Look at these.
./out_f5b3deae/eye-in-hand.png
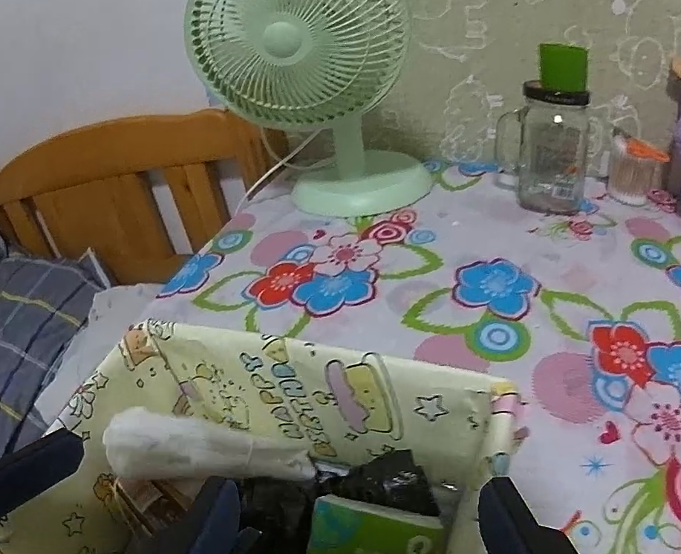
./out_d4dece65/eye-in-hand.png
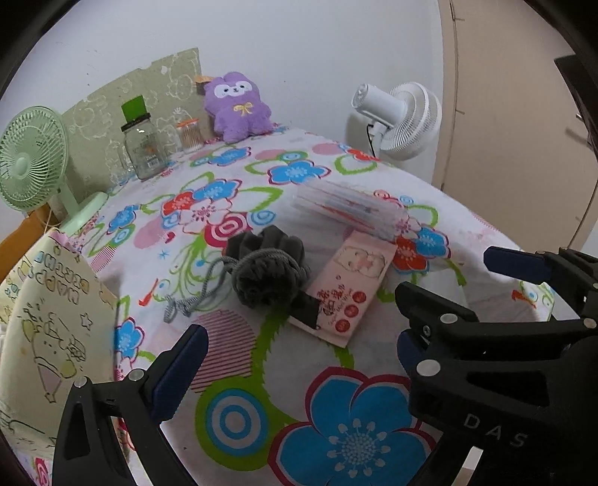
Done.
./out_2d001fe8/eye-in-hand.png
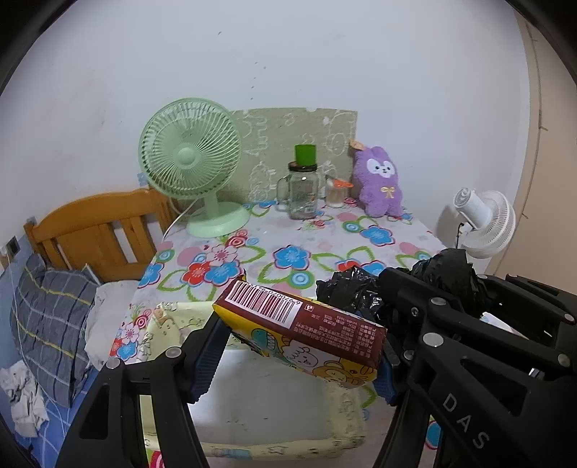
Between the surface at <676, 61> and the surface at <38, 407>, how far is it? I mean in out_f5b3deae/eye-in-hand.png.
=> 91.3 cm
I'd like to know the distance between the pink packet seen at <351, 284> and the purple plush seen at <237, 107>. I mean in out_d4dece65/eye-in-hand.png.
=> 47.5 cm
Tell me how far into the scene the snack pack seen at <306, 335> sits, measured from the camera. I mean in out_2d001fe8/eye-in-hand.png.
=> 8.0 cm
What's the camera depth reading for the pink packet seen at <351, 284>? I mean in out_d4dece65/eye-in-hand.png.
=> 14.5 cm
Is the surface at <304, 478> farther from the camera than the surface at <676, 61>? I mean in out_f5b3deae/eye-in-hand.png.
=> No
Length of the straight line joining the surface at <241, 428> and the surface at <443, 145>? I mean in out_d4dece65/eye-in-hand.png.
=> 130.7 cm
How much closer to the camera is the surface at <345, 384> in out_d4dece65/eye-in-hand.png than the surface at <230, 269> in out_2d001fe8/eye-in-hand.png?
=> 30.6 cm
